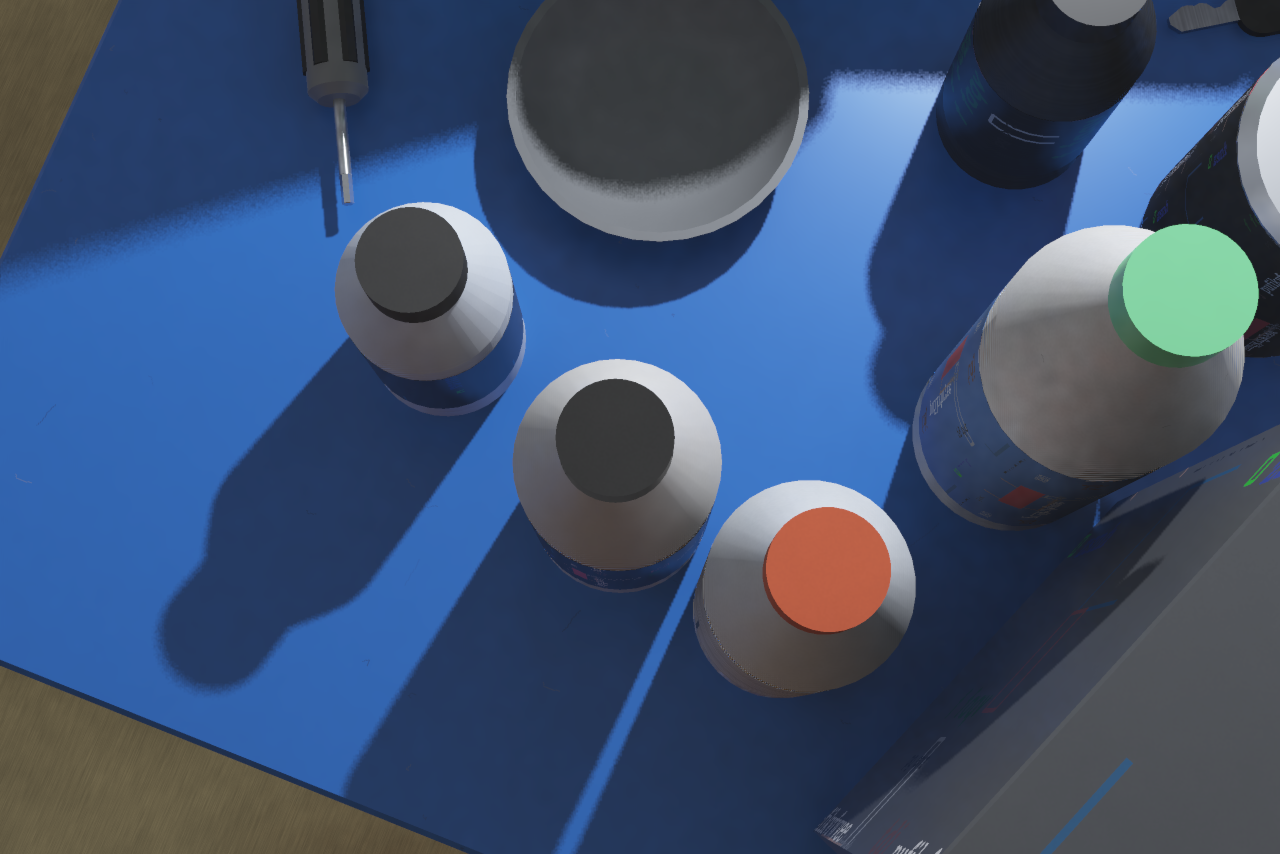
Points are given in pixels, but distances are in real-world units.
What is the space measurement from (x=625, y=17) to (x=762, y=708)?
234 millimetres

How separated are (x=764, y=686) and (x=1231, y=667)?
0.16 meters

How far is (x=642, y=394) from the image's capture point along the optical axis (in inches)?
18.40

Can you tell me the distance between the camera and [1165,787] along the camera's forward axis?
1.244 ft

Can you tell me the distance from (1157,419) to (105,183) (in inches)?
14.21

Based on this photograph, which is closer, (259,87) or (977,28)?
(977,28)

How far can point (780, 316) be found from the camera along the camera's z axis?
0.62m

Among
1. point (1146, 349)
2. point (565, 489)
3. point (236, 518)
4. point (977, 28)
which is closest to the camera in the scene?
point (1146, 349)

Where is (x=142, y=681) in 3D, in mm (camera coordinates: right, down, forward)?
(-160, 82, 596)

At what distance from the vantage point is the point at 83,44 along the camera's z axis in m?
1.38

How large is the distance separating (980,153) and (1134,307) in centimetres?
20.2

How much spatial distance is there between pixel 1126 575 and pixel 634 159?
0.773 ft

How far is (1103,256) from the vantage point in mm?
446

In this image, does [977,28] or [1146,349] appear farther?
[977,28]

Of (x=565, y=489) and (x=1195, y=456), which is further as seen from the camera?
(x=1195, y=456)

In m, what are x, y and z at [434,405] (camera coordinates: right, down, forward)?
(-0.065, -0.007, 0.590)

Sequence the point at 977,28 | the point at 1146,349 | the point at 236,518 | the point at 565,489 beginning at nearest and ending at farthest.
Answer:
the point at 1146,349
the point at 565,489
the point at 977,28
the point at 236,518

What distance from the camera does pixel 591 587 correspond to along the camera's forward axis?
1.965 feet

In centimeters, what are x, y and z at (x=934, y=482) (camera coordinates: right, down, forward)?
(9.5, 1.8, 59.6)

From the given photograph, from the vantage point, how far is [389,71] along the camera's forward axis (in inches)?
24.78

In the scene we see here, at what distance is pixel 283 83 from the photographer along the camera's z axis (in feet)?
2.06

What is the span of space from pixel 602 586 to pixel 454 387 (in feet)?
0.26

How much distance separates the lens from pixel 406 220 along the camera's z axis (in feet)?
1.68
